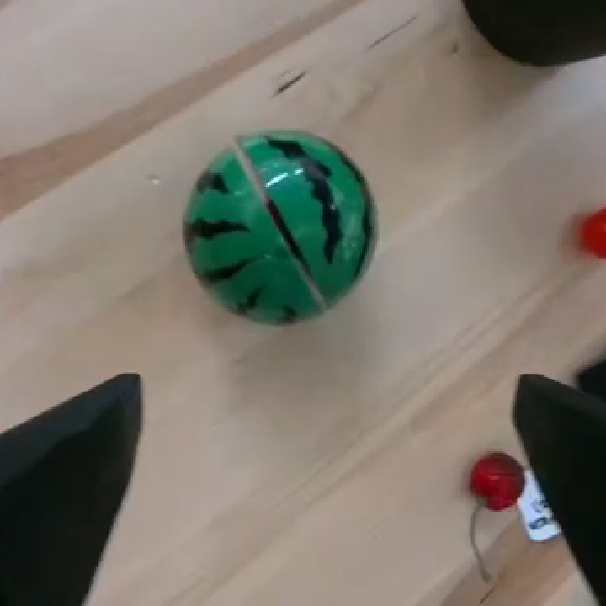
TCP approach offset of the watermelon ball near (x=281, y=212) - 2 in
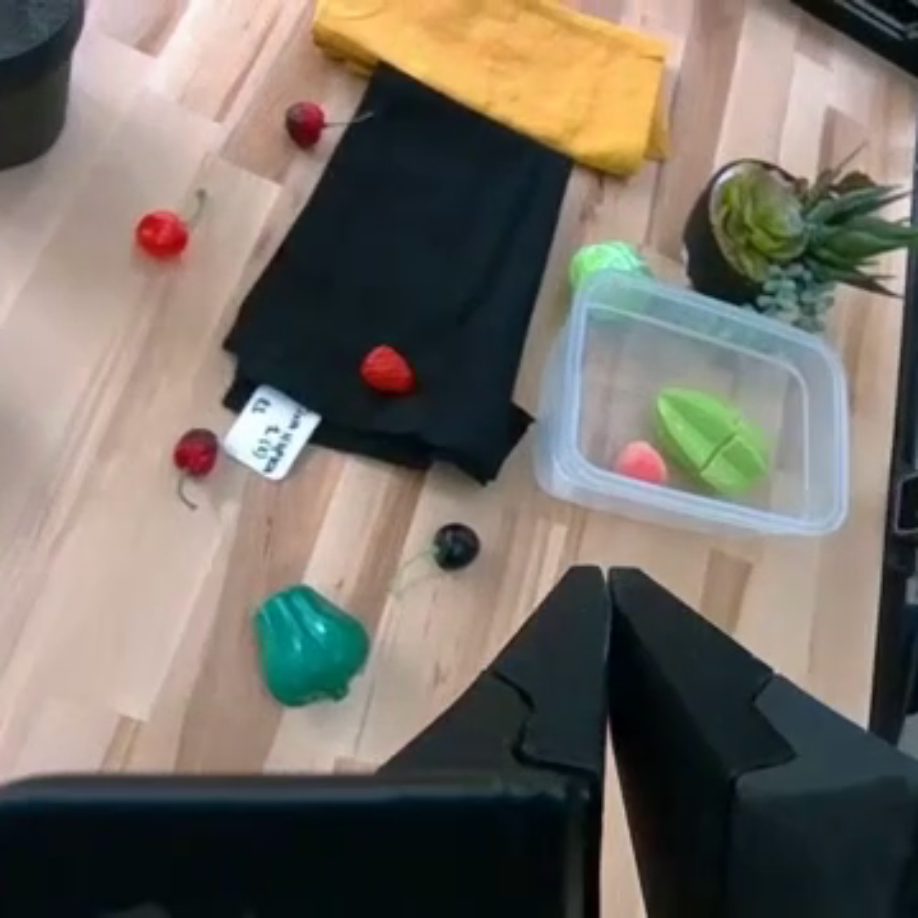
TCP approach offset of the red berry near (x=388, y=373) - 13 in
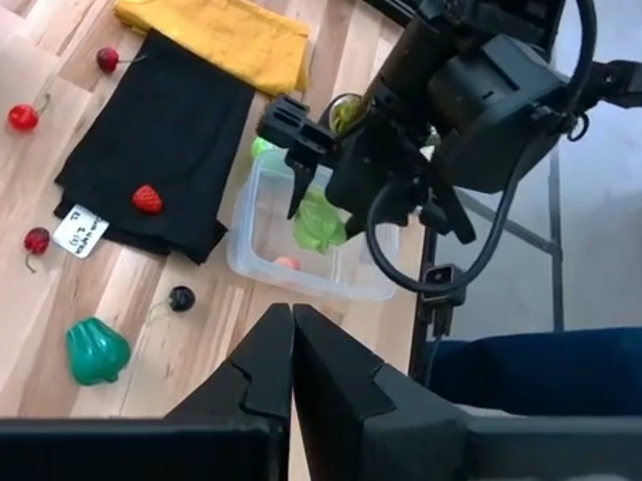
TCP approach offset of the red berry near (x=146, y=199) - 13 in
